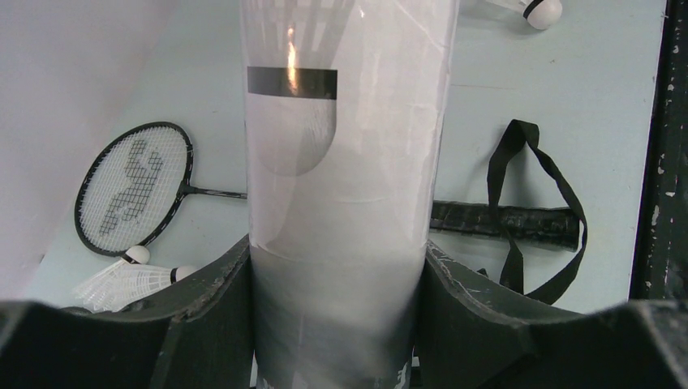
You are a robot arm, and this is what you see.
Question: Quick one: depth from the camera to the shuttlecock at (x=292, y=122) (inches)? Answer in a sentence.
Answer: The z-distance from the camera to the shuttlecock at (x=292, y=122) is 3.1 inches.

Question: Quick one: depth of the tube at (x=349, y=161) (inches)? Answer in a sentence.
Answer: The z-distance from the camera to the tube at (x=349, y=161) is 3.1 inches.

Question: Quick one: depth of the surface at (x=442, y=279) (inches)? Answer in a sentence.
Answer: The z-distance from the camera to the surface at (x=442, y=279) is 3.6 inches.

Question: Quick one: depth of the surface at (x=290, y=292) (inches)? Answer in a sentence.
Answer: The z-distance from the camera to the surface at (x=290, y=292) is 3.7 inches.

